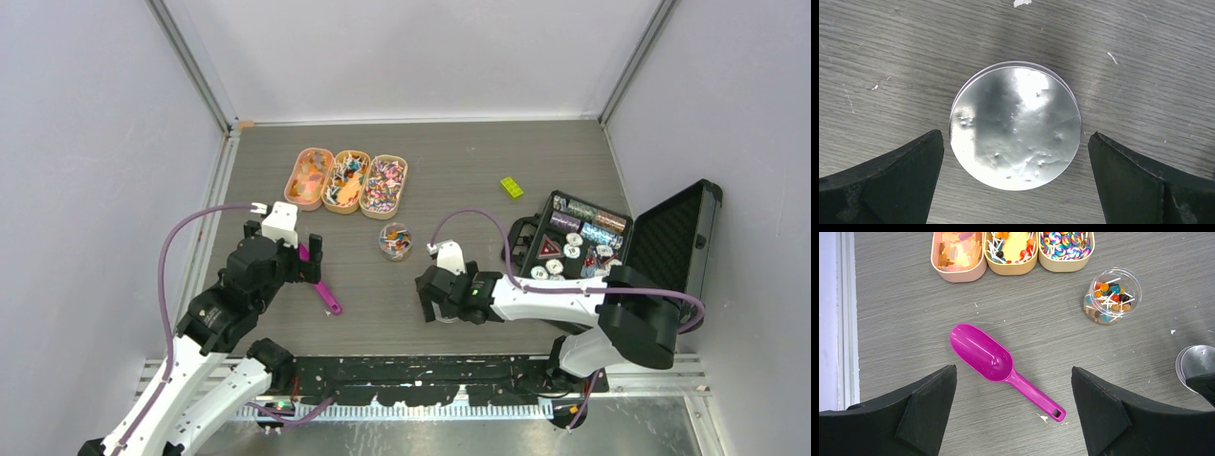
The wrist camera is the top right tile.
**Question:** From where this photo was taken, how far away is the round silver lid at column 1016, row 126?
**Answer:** 0.137 metres

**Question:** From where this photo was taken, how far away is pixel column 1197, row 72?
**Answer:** 0.156 metres

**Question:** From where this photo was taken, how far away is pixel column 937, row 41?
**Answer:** 0.150 metres

